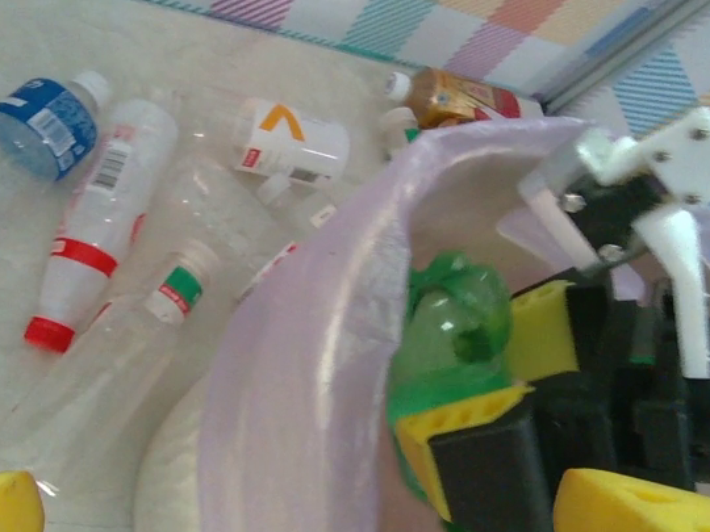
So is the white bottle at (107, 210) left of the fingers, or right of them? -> left
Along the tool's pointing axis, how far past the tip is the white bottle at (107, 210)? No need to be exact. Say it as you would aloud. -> thirty centimetres
